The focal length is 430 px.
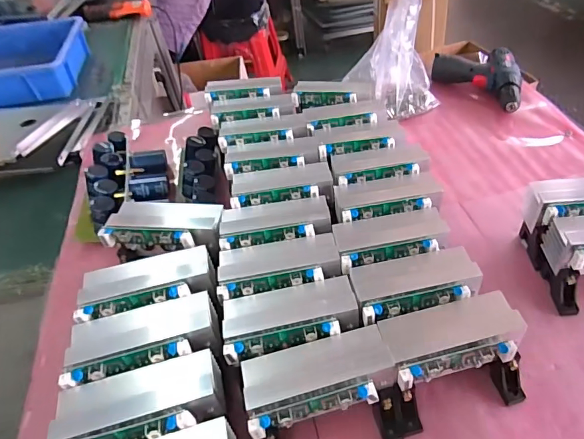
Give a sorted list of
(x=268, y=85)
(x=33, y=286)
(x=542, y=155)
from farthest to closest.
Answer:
(x=268, y=85), (x=542, y=155), (x=33, y=286)

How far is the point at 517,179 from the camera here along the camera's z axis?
62.7cm

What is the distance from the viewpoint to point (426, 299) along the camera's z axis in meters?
0.41

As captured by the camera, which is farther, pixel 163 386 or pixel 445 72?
pixel 445 72

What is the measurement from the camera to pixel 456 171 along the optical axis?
66.2cm

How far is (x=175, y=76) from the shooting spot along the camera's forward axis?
1449mm

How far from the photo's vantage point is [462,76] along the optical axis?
32.18 inches

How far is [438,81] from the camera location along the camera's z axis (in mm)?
852

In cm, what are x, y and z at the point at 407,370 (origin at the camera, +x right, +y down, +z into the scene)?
(9.7, 12.6, 34.4)

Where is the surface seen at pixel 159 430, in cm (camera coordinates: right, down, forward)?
(-10.4, 16.9, 35.1)

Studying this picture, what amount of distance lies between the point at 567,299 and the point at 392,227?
216 millimetres

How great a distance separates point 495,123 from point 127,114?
2.393ft

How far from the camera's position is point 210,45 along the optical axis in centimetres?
204.8

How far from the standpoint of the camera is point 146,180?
65.2 centimetres

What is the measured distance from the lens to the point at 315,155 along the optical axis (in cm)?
60.7

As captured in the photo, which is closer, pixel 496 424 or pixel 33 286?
pixel 496 424

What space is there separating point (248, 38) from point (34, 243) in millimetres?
1661

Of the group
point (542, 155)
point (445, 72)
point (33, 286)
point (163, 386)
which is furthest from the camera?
point (445, 72)

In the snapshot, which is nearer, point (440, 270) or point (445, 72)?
point (440, 270)

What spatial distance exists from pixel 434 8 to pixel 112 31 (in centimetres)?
142.0

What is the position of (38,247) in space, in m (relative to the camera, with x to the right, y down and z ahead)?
(-0.352, 0.041, 0.651)

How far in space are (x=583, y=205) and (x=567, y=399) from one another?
0.713 ft

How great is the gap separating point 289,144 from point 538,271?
383 mm
